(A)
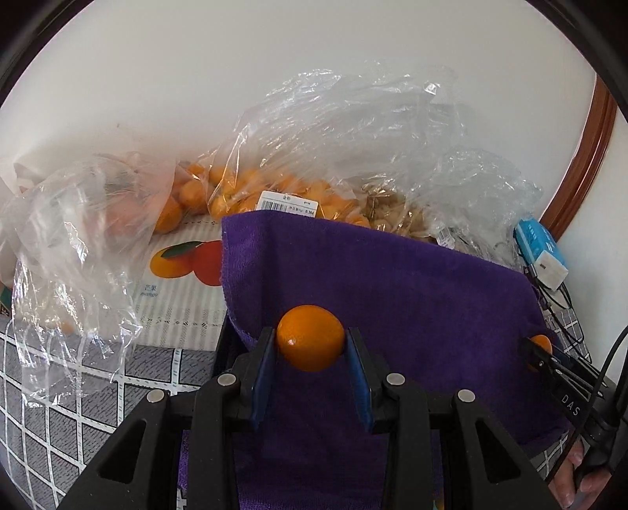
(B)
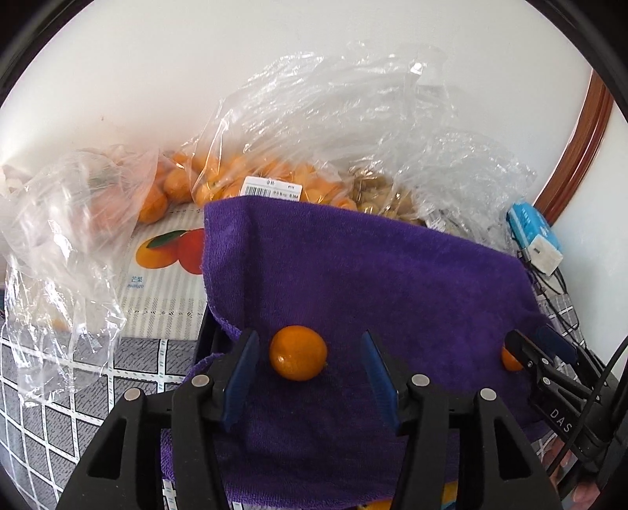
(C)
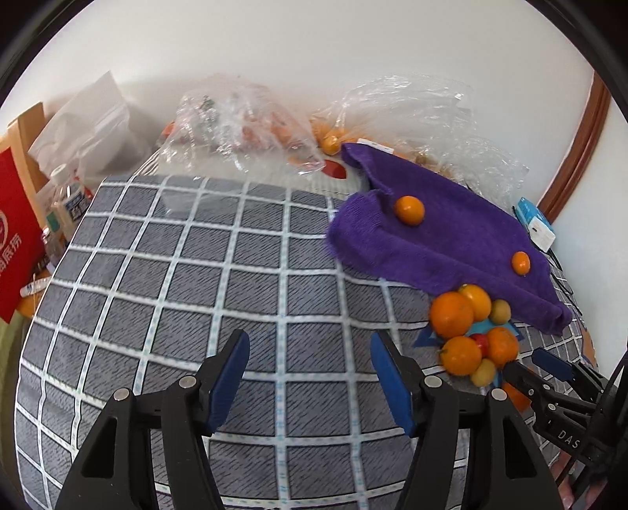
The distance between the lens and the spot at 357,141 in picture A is 23cm.
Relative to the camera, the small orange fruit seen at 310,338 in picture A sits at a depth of 10cm.
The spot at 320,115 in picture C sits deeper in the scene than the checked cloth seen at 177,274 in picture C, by 17cm.
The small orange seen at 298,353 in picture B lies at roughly 13cm from the camera.
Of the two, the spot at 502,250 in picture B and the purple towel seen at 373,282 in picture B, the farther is the spot at 502,250 in picture B.
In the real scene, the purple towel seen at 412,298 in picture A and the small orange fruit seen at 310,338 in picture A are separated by 14cm, point to point.
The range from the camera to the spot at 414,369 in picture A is 16cm.
